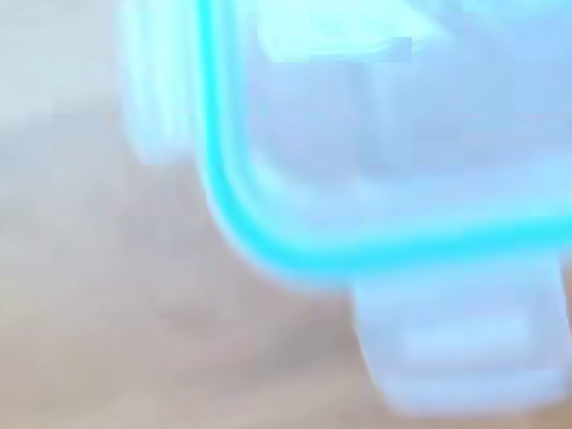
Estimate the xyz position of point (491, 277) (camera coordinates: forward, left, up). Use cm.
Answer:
(27.2, -5.9, -1.8)

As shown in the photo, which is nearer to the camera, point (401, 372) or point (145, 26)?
point (401, 372)

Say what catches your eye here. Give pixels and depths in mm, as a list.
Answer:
- lid (449, 47): 283 mm

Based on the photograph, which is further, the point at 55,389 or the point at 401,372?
the point at 55,389

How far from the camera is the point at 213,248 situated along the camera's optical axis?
0.32 meters

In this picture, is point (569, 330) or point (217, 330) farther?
point (217, 330)

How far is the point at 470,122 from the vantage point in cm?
27.7

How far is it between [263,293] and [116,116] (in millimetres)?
88

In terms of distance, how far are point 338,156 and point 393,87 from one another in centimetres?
2.7

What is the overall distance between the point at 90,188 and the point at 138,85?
40 millimetres

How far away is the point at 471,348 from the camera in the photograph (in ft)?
0.90

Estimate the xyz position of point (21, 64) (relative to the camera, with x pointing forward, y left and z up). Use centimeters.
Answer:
(36.9, 9.8, 5.6)

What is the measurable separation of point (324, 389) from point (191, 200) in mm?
79

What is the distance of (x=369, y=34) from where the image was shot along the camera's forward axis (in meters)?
0.30

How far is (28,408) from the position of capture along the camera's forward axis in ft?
1.15

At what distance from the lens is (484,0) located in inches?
10.96

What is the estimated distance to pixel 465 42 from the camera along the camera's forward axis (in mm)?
280

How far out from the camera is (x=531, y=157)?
26.7 cm
